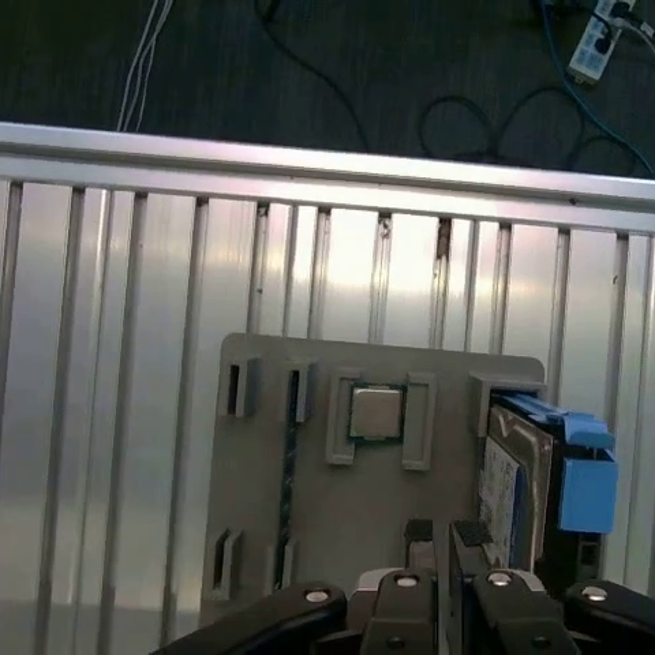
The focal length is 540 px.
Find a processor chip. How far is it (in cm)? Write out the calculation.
Position in the image: (375, 411)
Edges: (375, 386), (375, 440)
Span in pixels = 440 - 386 = 54 px
Real span: about 3.3 cm
Depth = focal length * real span / span in pixels = 540 * 3.3 / 54 = 33.0 cm
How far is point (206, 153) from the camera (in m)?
0.350
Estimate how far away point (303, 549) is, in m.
0.343
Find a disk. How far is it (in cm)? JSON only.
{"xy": [508, 481], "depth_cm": 25.8}
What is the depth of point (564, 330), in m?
0.358
